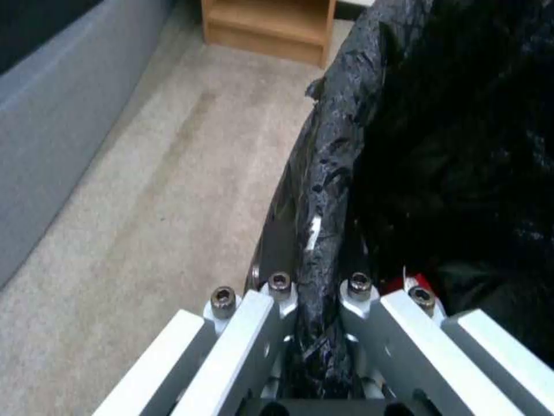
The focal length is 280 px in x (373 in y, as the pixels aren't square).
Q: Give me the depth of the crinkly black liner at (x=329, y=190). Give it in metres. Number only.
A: 0.104
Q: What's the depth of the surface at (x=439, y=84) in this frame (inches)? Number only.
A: 6.5
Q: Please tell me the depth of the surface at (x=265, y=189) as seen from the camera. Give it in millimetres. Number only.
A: 613
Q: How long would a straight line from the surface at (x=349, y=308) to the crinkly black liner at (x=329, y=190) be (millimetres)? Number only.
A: 32
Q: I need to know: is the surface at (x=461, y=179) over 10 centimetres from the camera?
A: Yes.
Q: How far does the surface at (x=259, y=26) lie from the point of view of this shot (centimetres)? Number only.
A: 87.3
